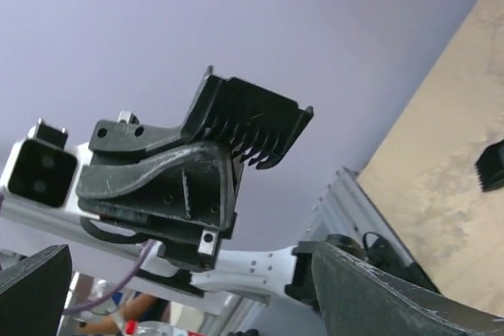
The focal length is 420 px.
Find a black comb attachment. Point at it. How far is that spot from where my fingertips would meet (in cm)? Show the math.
Where the fingertips would meet: at (189, 256), depth ≈ 14.8 cm
Black comb attachment: at (241, 115), depth ≈ 17.5 cm
Ahead = object depth - fingertip depth = 17.5 - 14.8 = 2.7 cm
Right of the fingertips ≈ 2.2 cm
Down from the fingertips ≈ -5.5 cm
Straight-line distance = √(ahead² + right² + down²) = √(2.7² + 2.2² + (-5.5)²) = 6.5 cm
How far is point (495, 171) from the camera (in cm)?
44.0
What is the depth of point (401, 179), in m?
0.595
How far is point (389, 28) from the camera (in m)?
0.625
